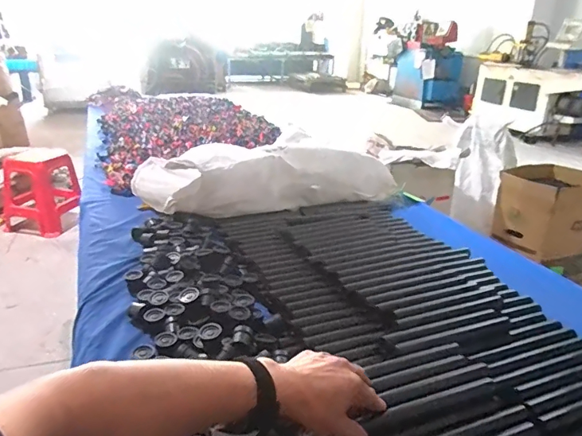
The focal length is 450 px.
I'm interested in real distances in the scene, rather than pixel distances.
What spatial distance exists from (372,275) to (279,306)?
0.200m

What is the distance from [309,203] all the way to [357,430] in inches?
33.91

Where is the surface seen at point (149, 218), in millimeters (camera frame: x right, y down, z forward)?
(-391, 2, 1225)

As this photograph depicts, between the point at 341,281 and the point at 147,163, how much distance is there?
2.366ft

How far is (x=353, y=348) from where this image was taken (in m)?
0.720

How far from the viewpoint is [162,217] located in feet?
4.003

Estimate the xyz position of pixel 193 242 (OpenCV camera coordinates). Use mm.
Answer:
(-237, 59, 1086)

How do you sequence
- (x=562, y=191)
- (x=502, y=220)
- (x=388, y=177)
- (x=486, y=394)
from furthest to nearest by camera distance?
(x=502, y=220) > (x=562, y=191) > (x=388, y=177) > (x=486, y=394)

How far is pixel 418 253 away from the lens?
1.018m

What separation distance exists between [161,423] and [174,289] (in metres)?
0.517

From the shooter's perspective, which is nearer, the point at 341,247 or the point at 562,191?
the point at 341,247

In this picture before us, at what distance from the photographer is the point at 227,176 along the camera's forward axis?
123.1 centimetres

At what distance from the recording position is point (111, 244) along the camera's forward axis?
1116 millimetres

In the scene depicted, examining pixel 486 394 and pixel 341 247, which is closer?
pixel 486 394

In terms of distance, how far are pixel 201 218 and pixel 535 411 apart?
0.861 metres

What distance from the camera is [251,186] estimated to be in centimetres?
126.4

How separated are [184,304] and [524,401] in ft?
1.809

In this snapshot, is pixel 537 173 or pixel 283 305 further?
pixel 537 173

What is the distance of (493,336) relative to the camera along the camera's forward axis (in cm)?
75.6

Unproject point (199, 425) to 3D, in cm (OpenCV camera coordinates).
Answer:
(-8.3, 18.8, 40.9)

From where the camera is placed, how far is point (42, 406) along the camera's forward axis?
1.037 feet

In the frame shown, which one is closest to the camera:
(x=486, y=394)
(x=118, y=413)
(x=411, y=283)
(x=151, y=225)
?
(x=118, y=413)

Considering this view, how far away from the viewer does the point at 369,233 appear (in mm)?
1087
